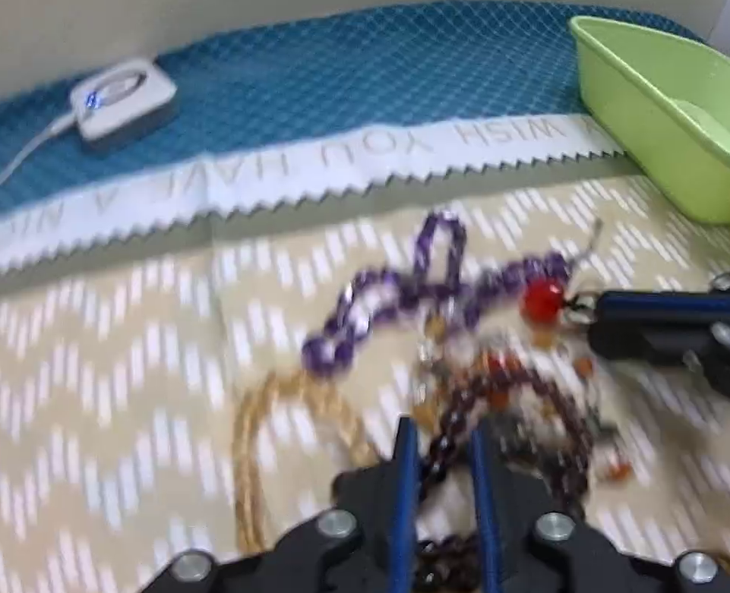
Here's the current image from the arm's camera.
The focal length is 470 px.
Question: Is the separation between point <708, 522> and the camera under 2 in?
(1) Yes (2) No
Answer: 2

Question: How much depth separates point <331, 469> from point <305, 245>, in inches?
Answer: 2 in

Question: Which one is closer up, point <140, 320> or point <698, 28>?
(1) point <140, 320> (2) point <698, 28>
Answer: 1

